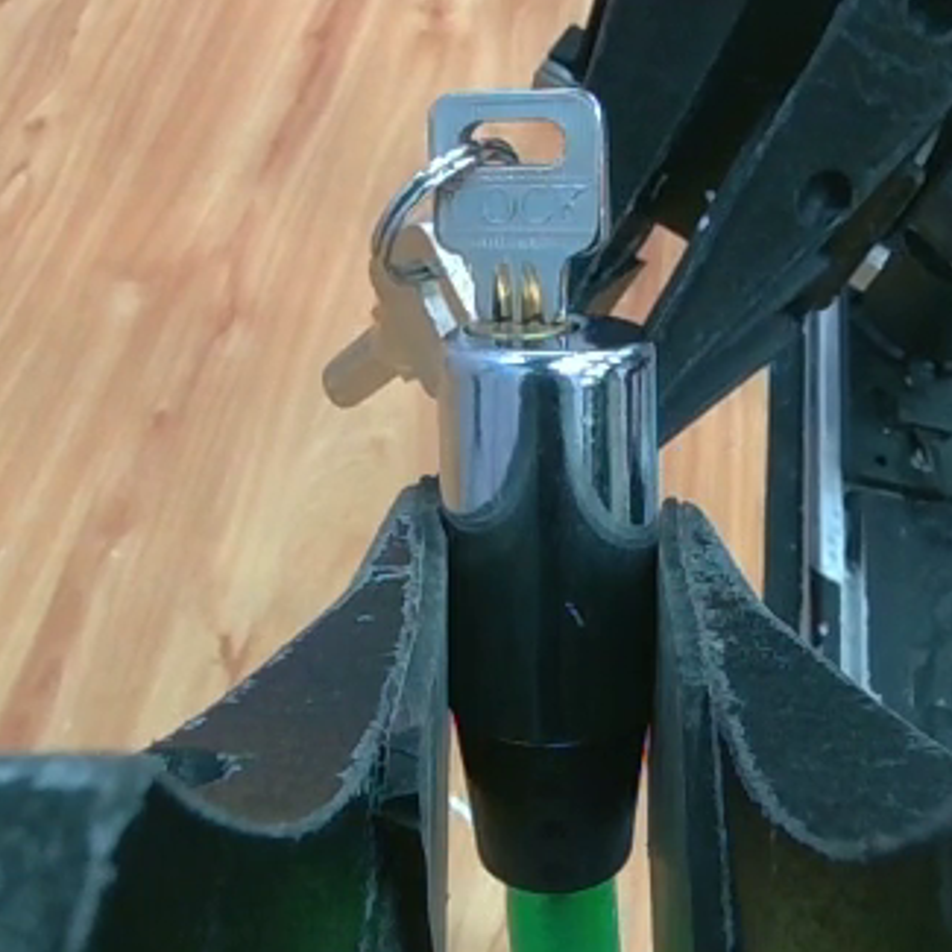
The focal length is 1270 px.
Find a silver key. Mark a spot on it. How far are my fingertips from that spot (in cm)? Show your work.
Where the fingertips would meet: pixel (564, 517), depth ≈ 14.9 cm
Silver key: pixel (522, 209), depth ≈ 12.3 cm
Forward = object depth − fingertip depth = 12.3 − 14.9 = -2.6 cm
Right of the fingertips ≈ -0.4 cm
Down from the fingertips ≈ -3.3 cm
Straight-line distance = √(forward² + right² + down²) = √((-2.6)² + (-0.4)² + (-3.3)²) = 4.2 cm
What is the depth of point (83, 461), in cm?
50.3
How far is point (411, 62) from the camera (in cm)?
69.1
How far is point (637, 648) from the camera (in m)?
0.128
